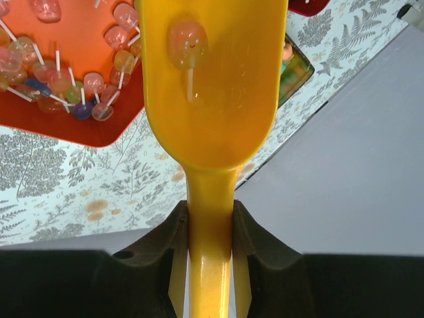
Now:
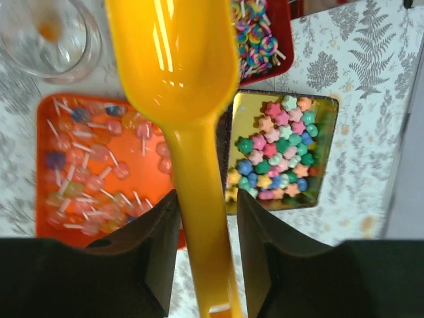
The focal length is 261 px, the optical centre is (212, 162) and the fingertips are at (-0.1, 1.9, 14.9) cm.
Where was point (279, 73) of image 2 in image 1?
[302, 11]
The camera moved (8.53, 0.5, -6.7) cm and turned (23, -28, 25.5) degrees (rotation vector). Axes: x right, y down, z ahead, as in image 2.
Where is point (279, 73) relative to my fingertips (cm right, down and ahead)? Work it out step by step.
Match in image 1: (302, 11)
Lens distortion: small
Corrected for the turn = (302, 11) rotated by (-23, 28, -25.5) degrees = (381, 55)
Disparity in x = 381 − 279 = 102 px
Pixels from centre = 381 − 212 = 169 px
Depth = (focal length × move right − pixels from centre × move ahead) ÷ disparity = (261 × 8.53 − 169 × (-6.7)) ÷ 102 = (2226.33 − (-1132.3)) ÷ 102 = 3358.63 ÷ 102 = 32.9 cm
Right of the camera = (x − centre x) × depth ÷ focal length = (279 − 212) × 32.9 ÷ 261 = 8.4 cm
Down from the camera = (y − centre y) × depth ÷ focal length = (73 − 162) × 32.9 ÷ 261 = -11.2 cm
From the fingertips = (right, down, depth) − fingertips = (8.4, -11.2, 32.9) − (-0.1, 1.9, 14.9) = (8.5, -13.1, 18.0) cm
If I closed now, would that point be between the fingertips? no
